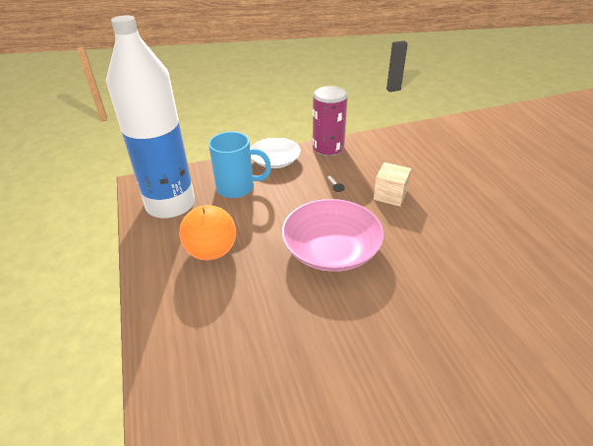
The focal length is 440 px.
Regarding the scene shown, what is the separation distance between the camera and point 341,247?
2.263 feet

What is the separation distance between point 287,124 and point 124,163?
1032 millimetres

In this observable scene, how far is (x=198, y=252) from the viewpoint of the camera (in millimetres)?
638

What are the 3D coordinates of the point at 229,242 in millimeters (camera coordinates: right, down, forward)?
(-99, 29, 651)

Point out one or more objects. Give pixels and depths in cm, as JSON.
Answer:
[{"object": "bottle", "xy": [148, 122], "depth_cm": 63.8}, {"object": "bowl", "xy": [276, 152], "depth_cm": 89.9}, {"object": "mug", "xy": [234, 163], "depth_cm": 74.8}]

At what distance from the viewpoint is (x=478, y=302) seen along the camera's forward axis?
61.1 centimetres

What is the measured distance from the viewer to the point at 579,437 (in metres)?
0.475

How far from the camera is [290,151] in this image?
0.892m

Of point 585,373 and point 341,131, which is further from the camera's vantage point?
point 341,131

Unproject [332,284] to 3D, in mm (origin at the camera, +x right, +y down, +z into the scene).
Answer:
(53, 88, 640)

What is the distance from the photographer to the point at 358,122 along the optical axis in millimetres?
2863

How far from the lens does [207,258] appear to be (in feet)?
2.130

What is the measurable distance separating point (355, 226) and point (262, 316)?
0.219 metres

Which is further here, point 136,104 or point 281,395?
point 136,104

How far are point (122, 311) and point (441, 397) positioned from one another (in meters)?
0.424

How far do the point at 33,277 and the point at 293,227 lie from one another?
5.436 feet

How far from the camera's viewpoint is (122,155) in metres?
2.616

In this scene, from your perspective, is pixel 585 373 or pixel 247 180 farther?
pixel 247 180
